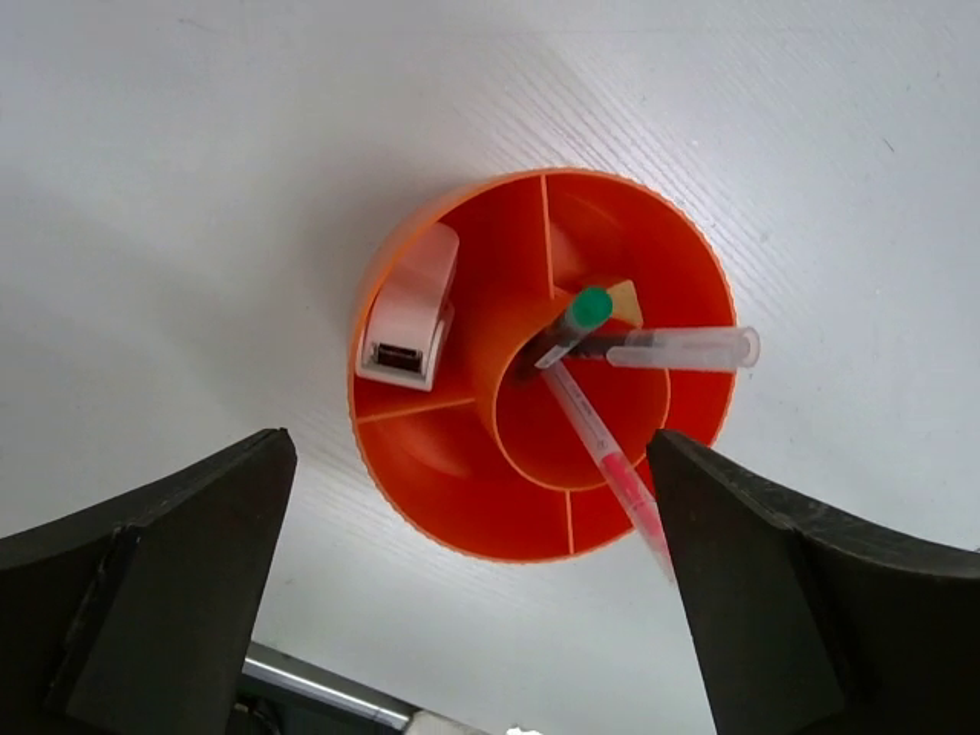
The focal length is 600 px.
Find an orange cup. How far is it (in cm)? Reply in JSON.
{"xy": [478, 458], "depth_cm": 28.7}
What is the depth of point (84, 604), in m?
0.07
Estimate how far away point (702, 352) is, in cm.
16.6
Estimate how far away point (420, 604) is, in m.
0.34
